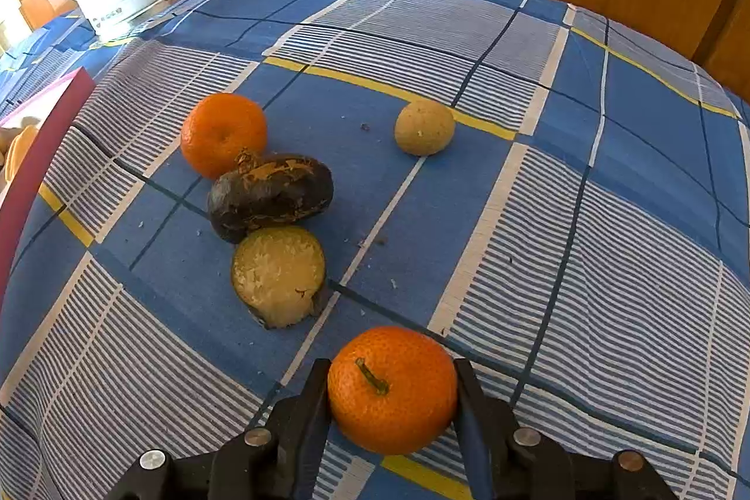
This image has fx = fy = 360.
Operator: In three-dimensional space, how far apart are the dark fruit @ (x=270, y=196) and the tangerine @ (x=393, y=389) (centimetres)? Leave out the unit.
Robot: 6.9
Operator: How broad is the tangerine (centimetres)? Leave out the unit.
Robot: 3.7
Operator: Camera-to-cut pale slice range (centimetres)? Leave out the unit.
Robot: 11.4
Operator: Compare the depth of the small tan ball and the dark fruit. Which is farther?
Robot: small tan ball
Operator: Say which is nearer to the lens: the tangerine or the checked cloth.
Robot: tangerine
